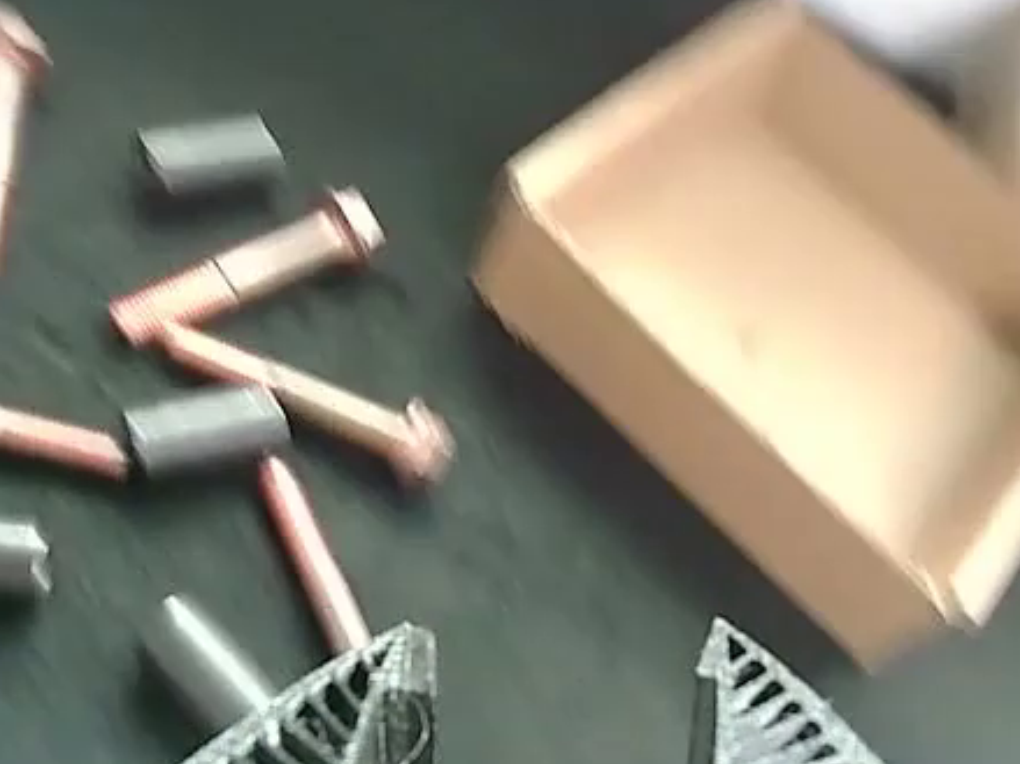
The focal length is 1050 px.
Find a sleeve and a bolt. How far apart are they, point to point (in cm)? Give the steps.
Sleeve: pixel (200, 656), depth ≈ 22.1 cm
Bolt: pixel (310, 553), depth ≈ 24.4 cm
Gap across the image ≈ 2.8 cm
Depth gap = 24.4 - 22.1 = 2.3 cm
Total distance = √(gap across the image² + depth gap²) = √(2.8² + 2.3²) = 3.6 cm
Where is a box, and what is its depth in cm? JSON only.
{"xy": [828, 337], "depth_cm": 34.3}
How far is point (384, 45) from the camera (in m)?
0.354
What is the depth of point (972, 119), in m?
0.398
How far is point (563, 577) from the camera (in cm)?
27.3
